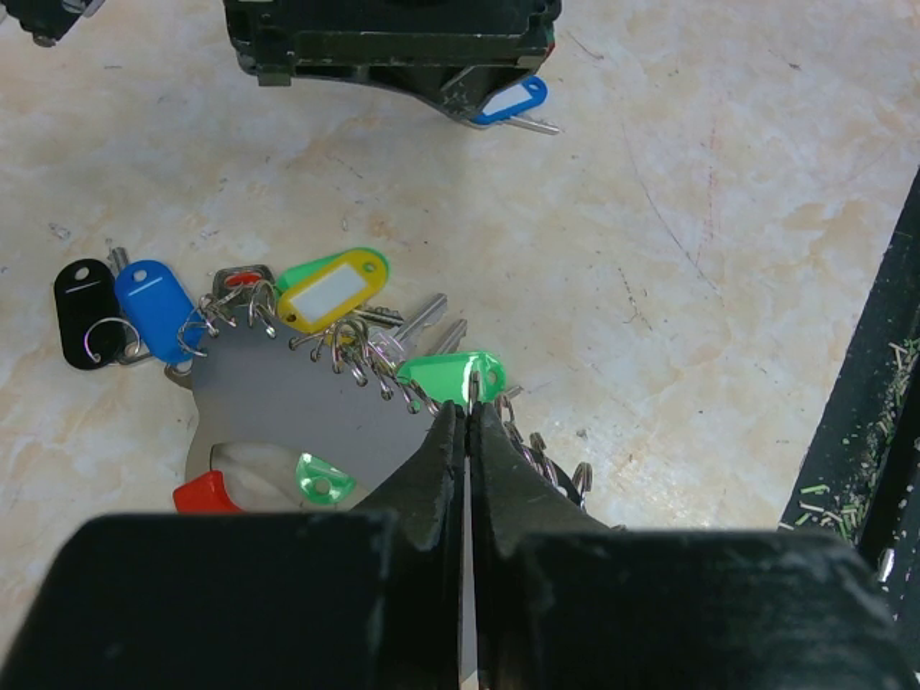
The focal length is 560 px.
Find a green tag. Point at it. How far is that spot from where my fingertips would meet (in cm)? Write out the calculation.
Where the fingertips would meet: at (470, 418), depth ≈ 14.9 cm
Green tag: at (442, 374), depth ≈ 21.5 cm
Ahead = object depth - fingertip depth = 21.5 - 14.9 = 6.6 cm
Right of the fingertips ≈ -1.1 cm
Down from the fingertips ≈ -0.8 cm
Distance = √(ahead² + right² + down²) = √(6.6² + (-1.1)² + (-0.8)²) = 6.7 cm
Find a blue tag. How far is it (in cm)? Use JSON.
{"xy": [528, 94], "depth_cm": 28.3}
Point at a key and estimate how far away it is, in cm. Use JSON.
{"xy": [449, 344], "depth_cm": 23.2}
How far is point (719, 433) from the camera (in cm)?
23.4
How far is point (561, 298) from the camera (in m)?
0.248
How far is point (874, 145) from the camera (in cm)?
30.7
